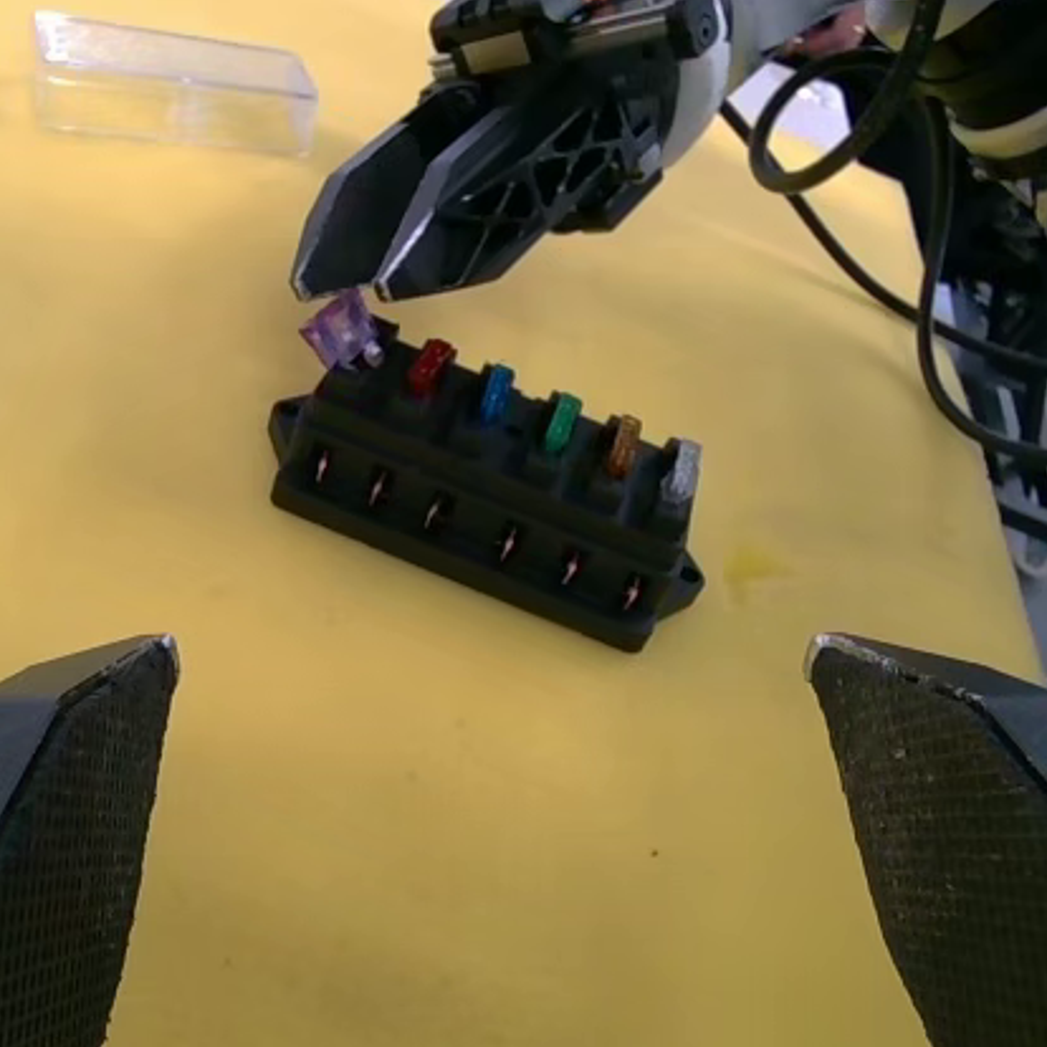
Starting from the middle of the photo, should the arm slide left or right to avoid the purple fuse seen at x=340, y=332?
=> Right.
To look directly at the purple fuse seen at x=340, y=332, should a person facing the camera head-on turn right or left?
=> Right.
